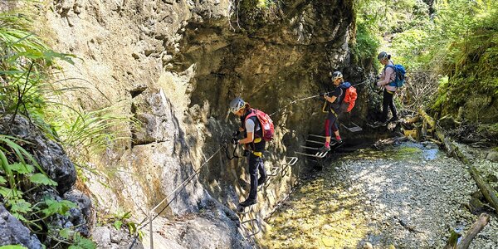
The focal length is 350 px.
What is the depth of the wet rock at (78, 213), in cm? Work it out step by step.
Edges: (74, 189), (87, 235)
Physical size ≈ 40.3 cm
Apparent size = sqrt((87 - 74)^2 + (235 - 189)^2) = 48 px
Distance from the camera = focal length * physical size / apparent size = 350 * 40.3 / 48 = 293.9 cm
